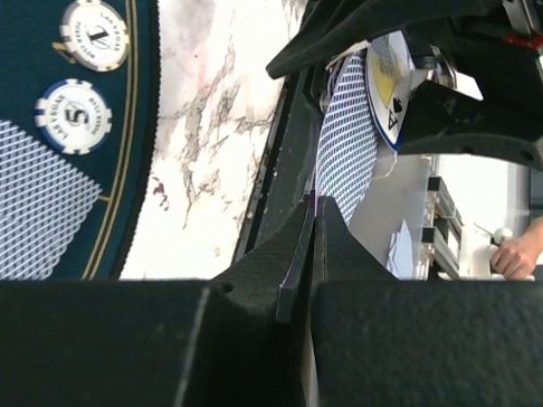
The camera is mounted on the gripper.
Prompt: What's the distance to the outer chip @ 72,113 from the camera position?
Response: 0.230 meters, roughly.

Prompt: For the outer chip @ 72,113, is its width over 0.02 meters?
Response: Yep.

